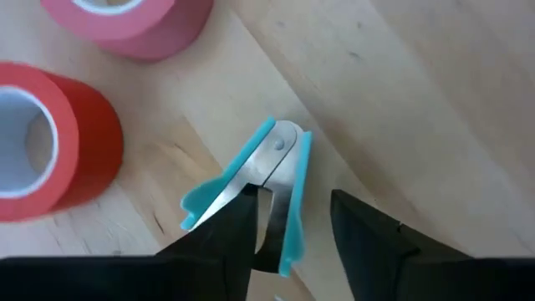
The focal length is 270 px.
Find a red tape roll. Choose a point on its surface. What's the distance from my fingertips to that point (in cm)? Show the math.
Where the fingertips would meet: pixel (295, 200), depth ≈ 11.0 cm
Red tape roll: pixel (38, 92), depth ≈ 10.1 cm
Ahead = object depth - fingertip depth = 10.1 - 11.0 = -0.9 cm
Right of the fingertips ≈ -9.7 cm
Down from the fingertips ≈ -4.2 cm
Total distance = sqrt(ahead^2 + right^2 + down^2) = sqrt((-0.9)^2 + (-9.7)^2 + (-4.2)^2) = 10.6 cm
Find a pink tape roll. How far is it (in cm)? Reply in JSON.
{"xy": [144, 29], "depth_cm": 9.7}
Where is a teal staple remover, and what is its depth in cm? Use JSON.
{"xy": [268, 166], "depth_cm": 9.9}
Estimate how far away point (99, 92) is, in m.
0.124
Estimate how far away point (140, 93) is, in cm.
12.2
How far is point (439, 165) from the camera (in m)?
0.110
